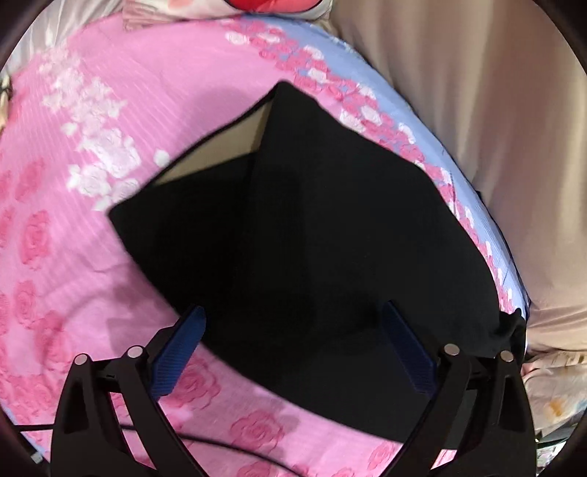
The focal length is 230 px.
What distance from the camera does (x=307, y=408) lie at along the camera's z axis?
0.125 meters

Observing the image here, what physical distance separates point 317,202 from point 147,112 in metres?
0.161

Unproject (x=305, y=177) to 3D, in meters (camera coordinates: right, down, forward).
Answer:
(0.010, -0.045, 0.161)

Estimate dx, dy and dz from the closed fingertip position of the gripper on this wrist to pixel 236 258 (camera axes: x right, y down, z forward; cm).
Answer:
(-3.3, -2.3, 0.2)

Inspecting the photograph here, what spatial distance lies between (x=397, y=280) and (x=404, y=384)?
96mm

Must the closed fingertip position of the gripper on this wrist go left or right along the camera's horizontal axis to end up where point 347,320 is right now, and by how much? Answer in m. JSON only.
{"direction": "right", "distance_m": 0.038}

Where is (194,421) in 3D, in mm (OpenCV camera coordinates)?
(-62, 114, 98)

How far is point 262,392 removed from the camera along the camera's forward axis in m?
0.122

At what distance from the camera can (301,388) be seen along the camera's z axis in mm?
126

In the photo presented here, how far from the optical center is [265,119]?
0.172 meters

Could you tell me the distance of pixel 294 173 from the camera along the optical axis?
0.521ft

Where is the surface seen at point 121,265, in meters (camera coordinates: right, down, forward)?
(-0.103, 0.016, 0.108)

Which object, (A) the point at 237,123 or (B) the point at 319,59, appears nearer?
(A) the point at 237,123

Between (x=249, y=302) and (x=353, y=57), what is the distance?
0.453 m

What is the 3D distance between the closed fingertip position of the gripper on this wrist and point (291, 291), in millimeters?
7

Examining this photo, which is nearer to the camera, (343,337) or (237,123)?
(343,337)

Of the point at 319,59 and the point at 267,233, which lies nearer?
the point at 267,233

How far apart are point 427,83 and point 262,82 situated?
0.974 feet

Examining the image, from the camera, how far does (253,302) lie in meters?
0.129

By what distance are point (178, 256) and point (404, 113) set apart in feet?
1.354

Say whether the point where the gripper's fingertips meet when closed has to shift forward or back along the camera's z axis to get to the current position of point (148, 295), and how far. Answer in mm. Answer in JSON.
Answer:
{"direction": "back", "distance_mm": 19}

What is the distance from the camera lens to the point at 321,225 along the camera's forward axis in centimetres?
15.5

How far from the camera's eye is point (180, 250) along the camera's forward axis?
0.123m

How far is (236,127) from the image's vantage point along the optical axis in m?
0.160

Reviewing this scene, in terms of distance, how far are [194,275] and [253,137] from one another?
0.364 ft

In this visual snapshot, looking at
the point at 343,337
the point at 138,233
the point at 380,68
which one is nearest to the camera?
the point at 138,233

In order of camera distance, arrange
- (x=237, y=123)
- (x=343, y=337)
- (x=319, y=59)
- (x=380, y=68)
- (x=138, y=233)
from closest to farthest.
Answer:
(x=138, y=233) < (x=343, y=337) < (x=237, y=123) < (x=319, y=59) < (x=380, y=68)
